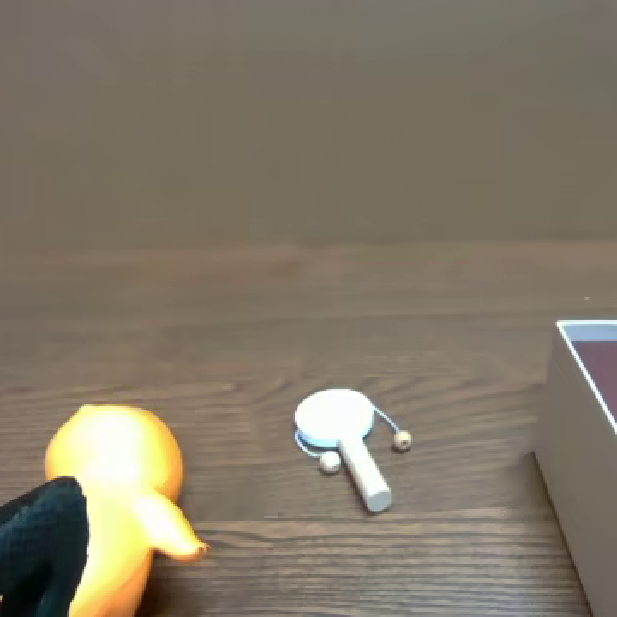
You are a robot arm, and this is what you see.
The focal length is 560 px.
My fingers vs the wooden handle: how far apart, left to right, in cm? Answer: Right 0.5 cm
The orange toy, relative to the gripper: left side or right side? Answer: Left
